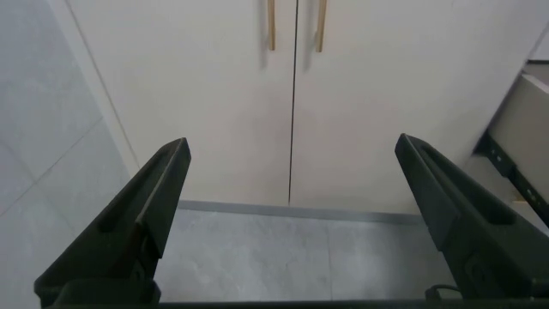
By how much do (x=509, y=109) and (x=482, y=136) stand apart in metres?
0.08

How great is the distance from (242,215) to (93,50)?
0.59 metres

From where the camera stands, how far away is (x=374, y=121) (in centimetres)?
56.8

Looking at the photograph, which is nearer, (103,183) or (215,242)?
(103,183)

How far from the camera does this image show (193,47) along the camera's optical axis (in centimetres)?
49.8

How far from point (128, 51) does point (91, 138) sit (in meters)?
0.21

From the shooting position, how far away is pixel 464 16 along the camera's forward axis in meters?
0.43

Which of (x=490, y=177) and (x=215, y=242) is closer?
(x=490, y=177)

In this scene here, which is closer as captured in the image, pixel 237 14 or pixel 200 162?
pixel 237 14

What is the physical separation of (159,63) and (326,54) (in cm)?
31.0

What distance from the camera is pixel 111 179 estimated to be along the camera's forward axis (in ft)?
2.17

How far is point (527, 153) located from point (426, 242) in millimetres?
426

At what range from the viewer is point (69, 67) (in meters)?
0.52

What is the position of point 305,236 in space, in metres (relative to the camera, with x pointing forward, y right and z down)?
(0.828, 0.097, 0.232)

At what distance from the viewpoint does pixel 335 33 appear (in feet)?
1.51

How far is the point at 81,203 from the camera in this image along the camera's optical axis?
0.57 meters

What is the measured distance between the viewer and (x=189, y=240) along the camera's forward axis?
2.688 ft

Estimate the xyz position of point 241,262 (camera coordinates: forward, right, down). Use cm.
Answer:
(77.0, -8.7, 28.7)

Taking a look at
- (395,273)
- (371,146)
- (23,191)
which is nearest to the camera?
(23,191)

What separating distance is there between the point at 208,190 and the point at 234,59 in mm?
374

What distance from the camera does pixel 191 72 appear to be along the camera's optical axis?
530mm

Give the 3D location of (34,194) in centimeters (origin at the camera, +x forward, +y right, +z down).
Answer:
(47.0, -40.6, 6.2)

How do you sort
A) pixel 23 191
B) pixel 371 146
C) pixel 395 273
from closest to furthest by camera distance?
pixel 23 191 → pixel 371 146 → pixel 395 273
